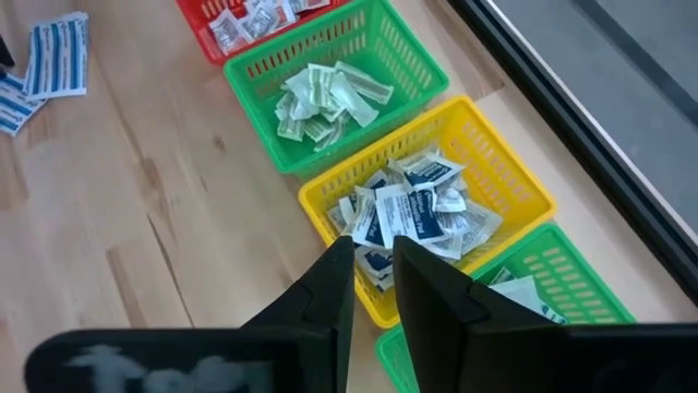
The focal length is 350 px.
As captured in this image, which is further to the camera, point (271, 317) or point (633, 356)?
point (271, 317)

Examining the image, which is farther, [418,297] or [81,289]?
[81,289]

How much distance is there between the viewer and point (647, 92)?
4.324 feet

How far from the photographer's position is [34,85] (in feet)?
1.148

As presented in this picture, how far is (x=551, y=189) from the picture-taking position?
0.312m

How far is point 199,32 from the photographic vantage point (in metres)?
0.303

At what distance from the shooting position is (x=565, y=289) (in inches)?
10.26

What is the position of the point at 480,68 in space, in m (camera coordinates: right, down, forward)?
(0.132, -0.124, 0.348)

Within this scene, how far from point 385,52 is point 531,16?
1.449 m

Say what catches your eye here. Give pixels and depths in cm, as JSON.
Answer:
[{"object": "yellow bin", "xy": [513, 187], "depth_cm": 27.3}]

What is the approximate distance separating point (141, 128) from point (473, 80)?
12.77 inches

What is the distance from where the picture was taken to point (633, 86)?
52.29 inches

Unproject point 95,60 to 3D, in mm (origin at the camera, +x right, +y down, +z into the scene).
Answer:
(-258, -137, 360)

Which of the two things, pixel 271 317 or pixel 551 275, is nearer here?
pixel 271 317

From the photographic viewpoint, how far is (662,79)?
4.380 ft

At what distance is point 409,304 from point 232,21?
0.358 m

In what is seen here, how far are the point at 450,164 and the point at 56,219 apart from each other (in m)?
0.343

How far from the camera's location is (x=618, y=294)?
0.285 meters
